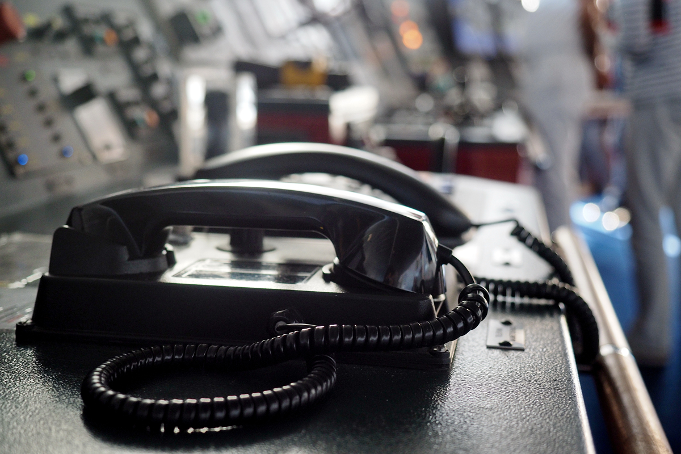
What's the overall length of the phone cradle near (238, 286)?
Around 21.6cm long.
